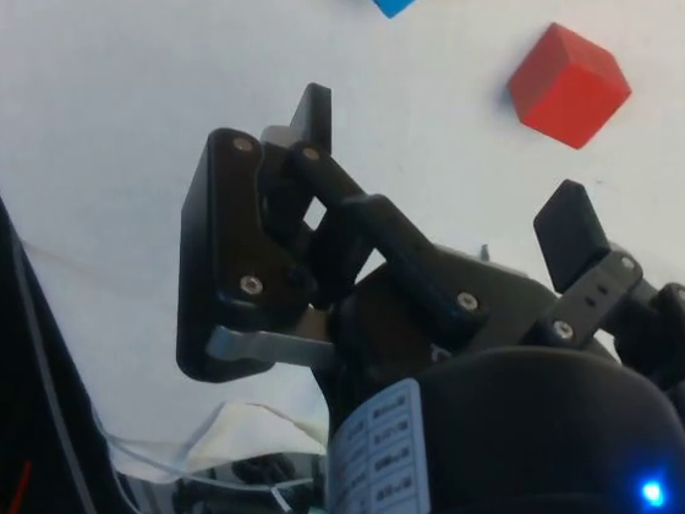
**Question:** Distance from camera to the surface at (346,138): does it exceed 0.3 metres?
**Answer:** yes

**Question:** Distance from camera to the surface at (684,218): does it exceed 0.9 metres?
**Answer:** no

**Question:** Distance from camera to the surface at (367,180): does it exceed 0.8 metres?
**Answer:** no

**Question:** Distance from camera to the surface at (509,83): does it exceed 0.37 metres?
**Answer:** yes

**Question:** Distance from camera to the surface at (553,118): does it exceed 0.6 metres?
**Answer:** no

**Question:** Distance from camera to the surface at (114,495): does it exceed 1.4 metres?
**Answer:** no

